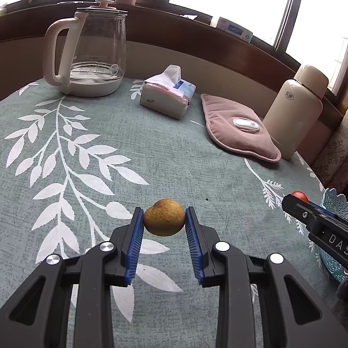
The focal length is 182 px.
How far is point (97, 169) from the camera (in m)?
0.203
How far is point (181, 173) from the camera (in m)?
0.240
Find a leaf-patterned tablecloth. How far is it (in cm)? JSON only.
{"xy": [78, 154], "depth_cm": 20.9}
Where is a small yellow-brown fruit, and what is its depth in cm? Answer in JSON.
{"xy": [164, 218], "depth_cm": 10.8}
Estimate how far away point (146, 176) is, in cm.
21.9
